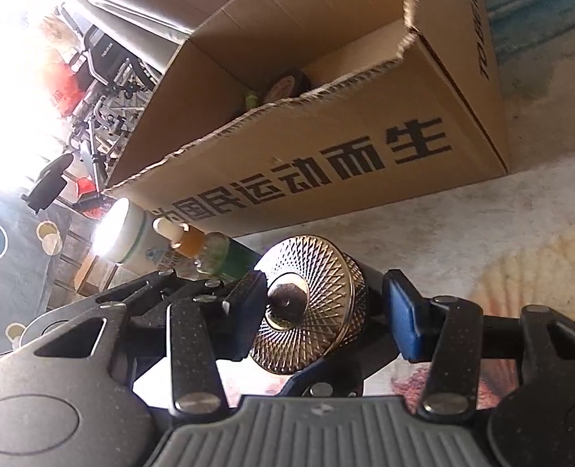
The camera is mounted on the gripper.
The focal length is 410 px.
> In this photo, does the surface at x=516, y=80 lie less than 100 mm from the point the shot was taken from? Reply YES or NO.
NO.
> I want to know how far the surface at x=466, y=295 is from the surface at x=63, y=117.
Around 221.5 cm.
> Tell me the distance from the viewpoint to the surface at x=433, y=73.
Its depth is about 16.5 cm.
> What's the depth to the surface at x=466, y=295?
It's 21.5 cm away.
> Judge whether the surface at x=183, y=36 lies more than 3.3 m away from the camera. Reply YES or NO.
NO.
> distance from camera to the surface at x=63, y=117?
That's 192.2 cm.
